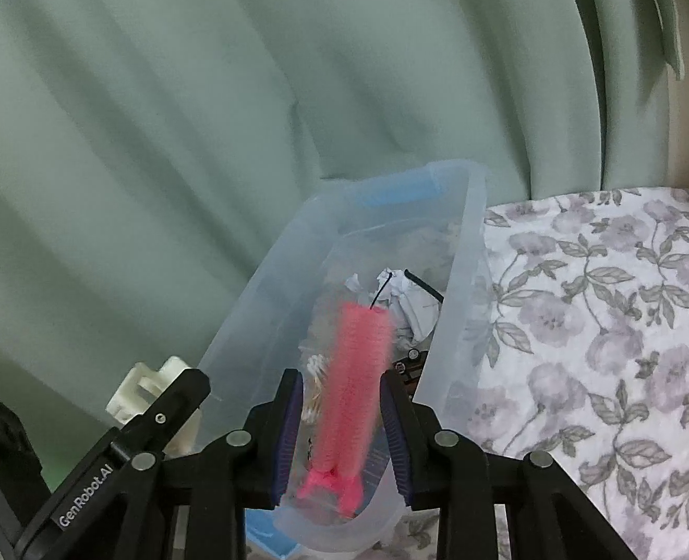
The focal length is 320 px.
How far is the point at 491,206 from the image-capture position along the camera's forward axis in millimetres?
427

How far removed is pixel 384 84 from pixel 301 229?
19.5 cm

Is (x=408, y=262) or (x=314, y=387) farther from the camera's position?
(x=408, y=262)

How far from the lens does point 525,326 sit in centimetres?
30.4

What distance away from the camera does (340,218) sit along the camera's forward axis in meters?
0.374

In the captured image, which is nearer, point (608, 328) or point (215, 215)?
point (608, 328)

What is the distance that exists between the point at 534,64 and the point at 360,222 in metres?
0.278

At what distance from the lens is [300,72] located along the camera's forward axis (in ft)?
1.083

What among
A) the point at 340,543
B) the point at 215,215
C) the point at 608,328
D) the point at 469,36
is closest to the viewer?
the point at 340,543

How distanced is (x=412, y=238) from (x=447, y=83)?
193mm

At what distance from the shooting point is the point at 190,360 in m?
0.419

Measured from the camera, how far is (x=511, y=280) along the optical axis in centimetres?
35.0

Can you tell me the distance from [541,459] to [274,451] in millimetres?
71

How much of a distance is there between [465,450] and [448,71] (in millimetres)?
374

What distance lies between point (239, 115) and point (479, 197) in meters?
0.310

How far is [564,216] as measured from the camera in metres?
0.355

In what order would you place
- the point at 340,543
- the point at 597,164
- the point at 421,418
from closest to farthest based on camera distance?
the point at 421,418 → the point at 340,543 → the point at 597,164

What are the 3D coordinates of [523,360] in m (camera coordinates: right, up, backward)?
(0.182, -0.080, -0.281)

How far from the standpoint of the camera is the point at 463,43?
274 millimetres

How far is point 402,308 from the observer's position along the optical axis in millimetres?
337

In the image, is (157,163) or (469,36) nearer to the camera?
(469,36)

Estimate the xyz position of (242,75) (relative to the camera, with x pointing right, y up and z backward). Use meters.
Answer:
(-0.128, 0.263, -0.333)

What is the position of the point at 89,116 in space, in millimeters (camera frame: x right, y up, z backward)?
(-316, 211, -266)
